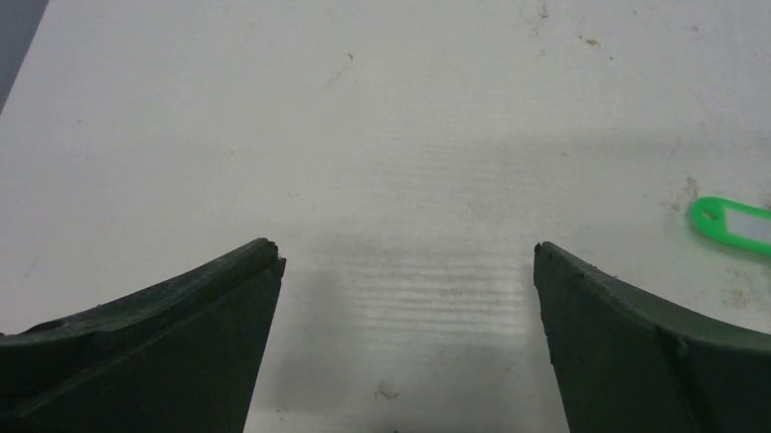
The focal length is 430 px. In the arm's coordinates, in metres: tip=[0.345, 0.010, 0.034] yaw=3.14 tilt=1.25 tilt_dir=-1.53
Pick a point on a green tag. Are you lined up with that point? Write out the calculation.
Green tag: at (759, 229)
Where the gripper would land, going straight down: (415, 266)
Offset right in the image ≈ 0.131 m
Offset up in the image ≈ 0.010 m
Image right, in the arm's axes = (cos(yaw), sin(yaw)) = (cos(3.14), sin(3.14)) = (-1.000, 0.002)
Image up, in the arm's axes = (-sin(yaw), cos(yaw)) = (-0.002, -1.000)
Move = offset right · image right + offset up · image up = 0.131 · (-1.000, 0.002) + 0.010 · (-0.002, -1.000) = (-0.131, -0.010) m
New position = tip + move = (0.345, 0.010) + (-0.131, -0.010) = (0.214, 0.000) m
Length of the move = √((-0.131)² + (-0.010)²) = 0.131 m
Lined up (within 0.02 m)? 0.131 ≥ 0.02, so no
